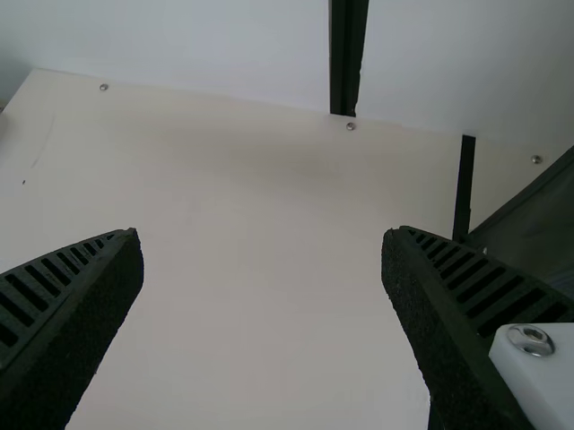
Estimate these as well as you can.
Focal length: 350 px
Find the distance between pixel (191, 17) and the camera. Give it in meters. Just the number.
0.450
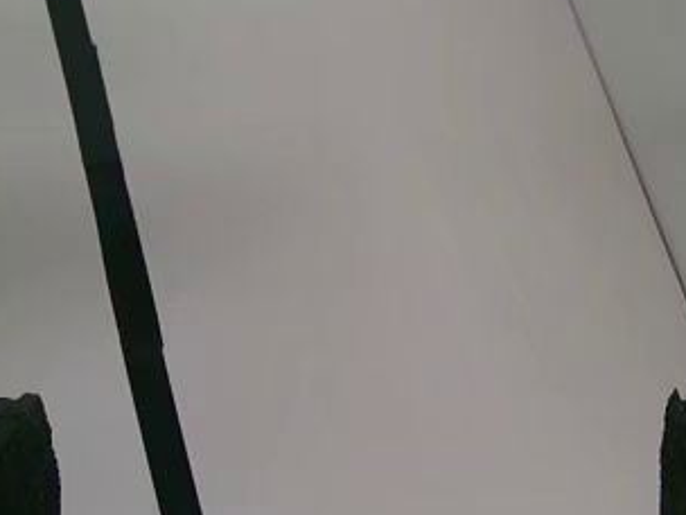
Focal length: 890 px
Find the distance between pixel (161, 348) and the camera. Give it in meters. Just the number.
0.443
